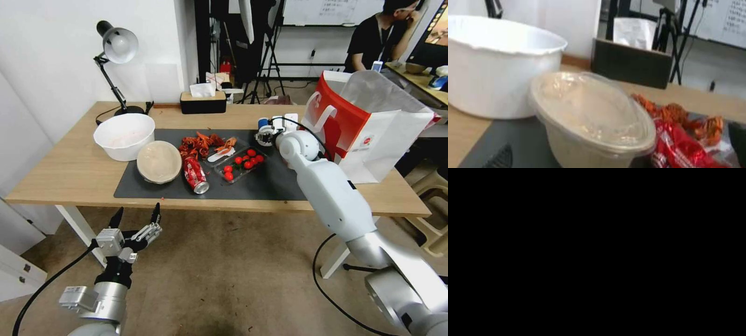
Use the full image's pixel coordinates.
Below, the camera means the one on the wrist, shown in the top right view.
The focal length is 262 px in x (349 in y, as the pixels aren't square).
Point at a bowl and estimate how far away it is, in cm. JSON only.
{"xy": [592, 126], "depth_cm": 27.7}
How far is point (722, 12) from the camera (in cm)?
254.5
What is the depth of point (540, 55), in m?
0.40
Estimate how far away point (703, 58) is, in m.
2.88
